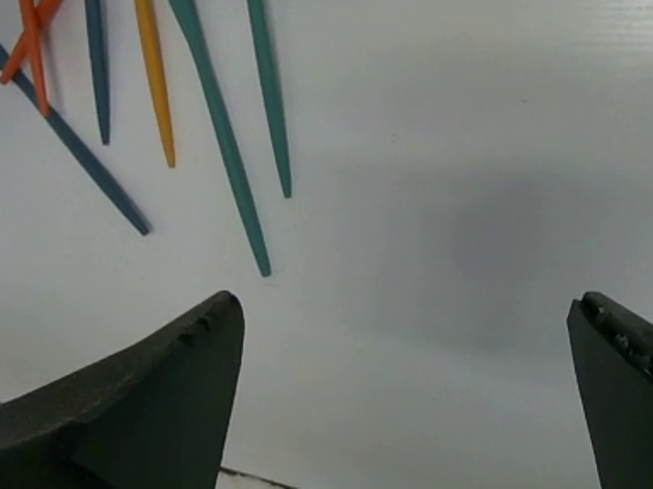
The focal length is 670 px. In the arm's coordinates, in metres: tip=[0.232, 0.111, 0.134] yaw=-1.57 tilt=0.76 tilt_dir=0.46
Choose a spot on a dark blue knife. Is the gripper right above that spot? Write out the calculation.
Dark blue knife: at (55, 121)
Where the gripper would land: (543, 196)
Error right in the image ≈ -0.276 m
Error up in the image ≈ 0.027 m
Image right, in the arm's axes = (cos(yaw), sin(yaw)) = (cos(-1.57), sin(-1.57)) = (0.001, -1.000)
Image up, in the arm's axes = (-sin(yaw), cos(yaw)) = (1.000, 0.001)
Move = error right × image right + error up × image up = -0.276 × (0.001, -1.000) + 0.027 × (1.000, 0.001) = (0.027, 0.276) m
Goal = tip + move = (0.232, 0.111) + (0.027, 0.276) = (0.259, 0.387) m
Distance to move = √(0.027² + 0.276²) = 0.277 m
Lined up (within 0.02 m)? 0.277 ≥ 0.02, so no
